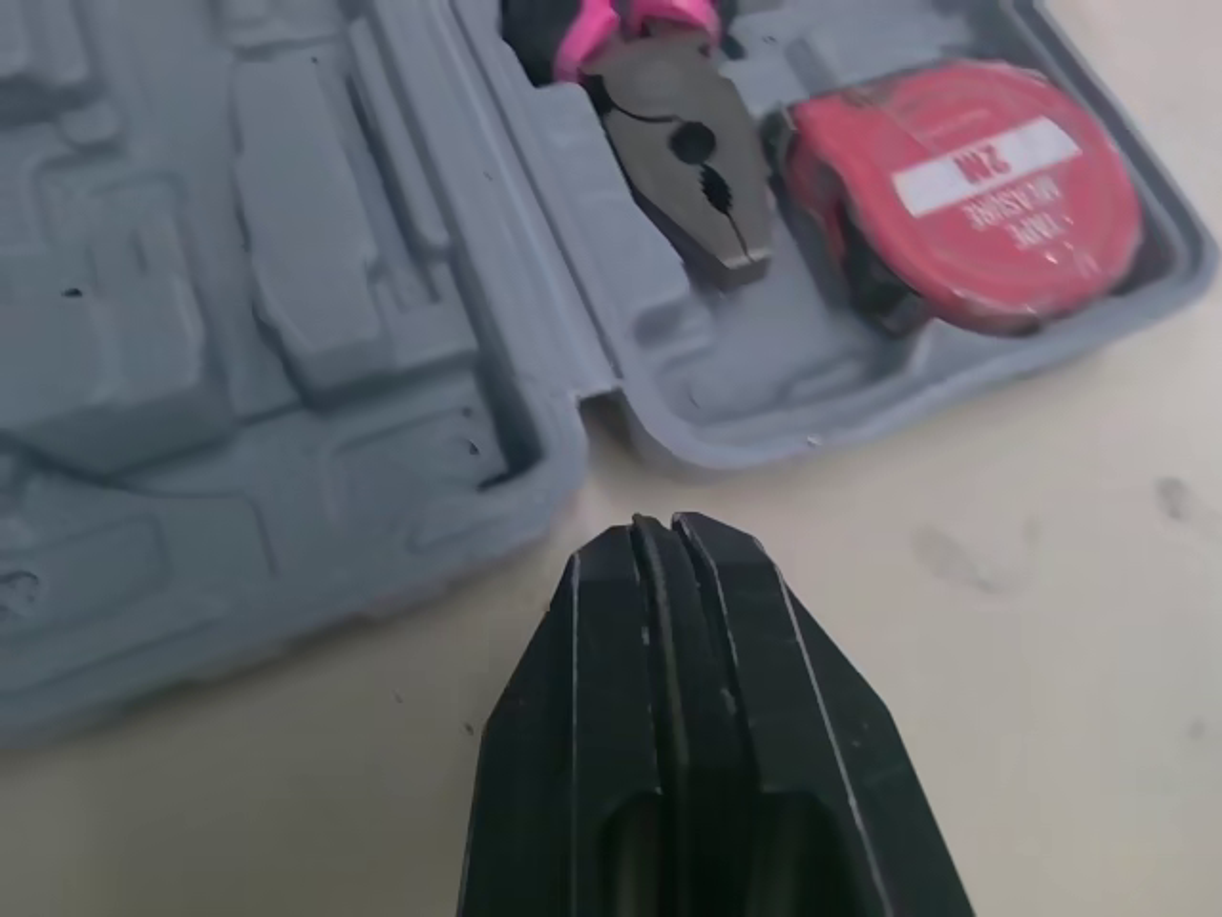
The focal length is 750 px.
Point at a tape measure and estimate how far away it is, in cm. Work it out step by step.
Location: (974, 199)
Edge pixels: (830, 240), (1121, 160)
Size in pixels = sqrt((1121 - 830)^2 + (240 - 160)^2) = 302 px
Real size ≈ 5.4 cm
Distance = focal length * real size / size in pixels = 750 * 5.4 / 302 = 13.4 cm
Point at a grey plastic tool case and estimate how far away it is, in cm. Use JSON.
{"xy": [329, 266], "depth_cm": 12.3}
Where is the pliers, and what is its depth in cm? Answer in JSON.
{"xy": [676, 119], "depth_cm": 14.5}
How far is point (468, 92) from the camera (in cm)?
13.6
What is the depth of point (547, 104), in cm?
14.1
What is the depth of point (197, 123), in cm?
13.9
